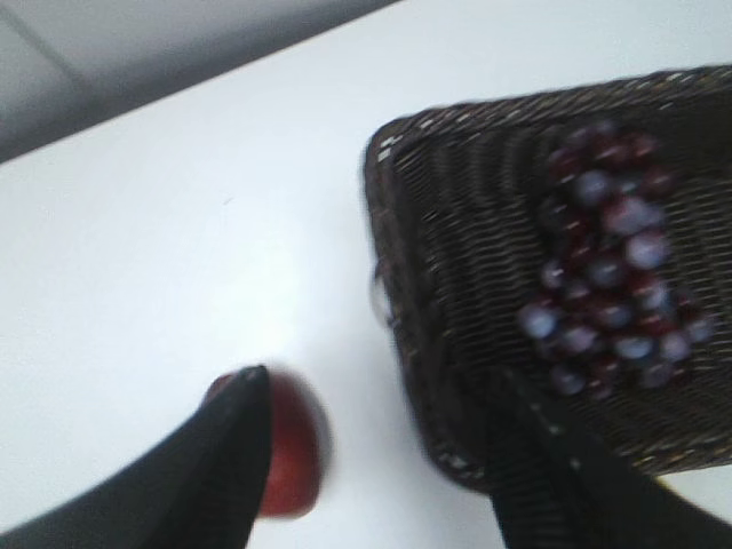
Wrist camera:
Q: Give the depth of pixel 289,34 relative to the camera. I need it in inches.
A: Approx. 16.7 in.
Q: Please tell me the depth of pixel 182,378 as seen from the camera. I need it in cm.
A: Approx. 35.7 cm.
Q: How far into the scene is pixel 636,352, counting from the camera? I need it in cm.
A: Approx. 32.8 cm.
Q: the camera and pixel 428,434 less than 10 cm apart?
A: No.
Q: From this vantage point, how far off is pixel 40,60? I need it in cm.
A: Approx. 37.3 cm.
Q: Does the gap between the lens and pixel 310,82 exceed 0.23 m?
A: Yes.
